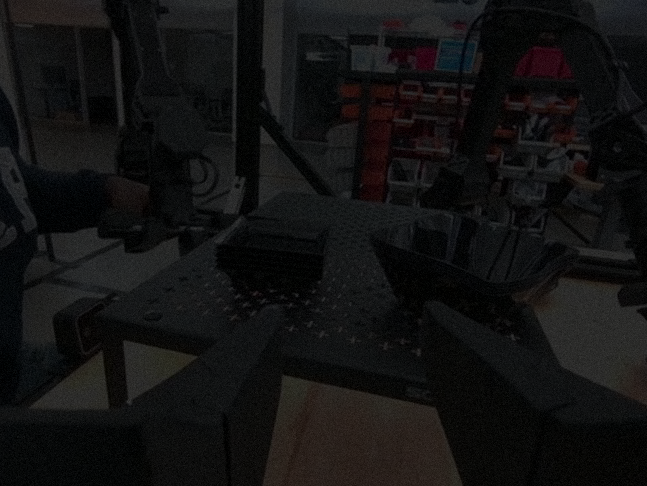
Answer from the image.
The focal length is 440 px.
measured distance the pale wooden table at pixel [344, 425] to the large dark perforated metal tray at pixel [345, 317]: 0.2 metres
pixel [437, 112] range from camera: 2.8 metres
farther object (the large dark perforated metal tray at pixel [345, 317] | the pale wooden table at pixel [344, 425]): the pale wooden table
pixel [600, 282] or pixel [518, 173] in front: pixel [600, 282]
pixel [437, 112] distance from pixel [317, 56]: 2.6 metres
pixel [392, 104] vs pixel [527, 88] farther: pixel [392, 104]
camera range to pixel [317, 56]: 4.9 metres
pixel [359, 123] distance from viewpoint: 2.9 metres
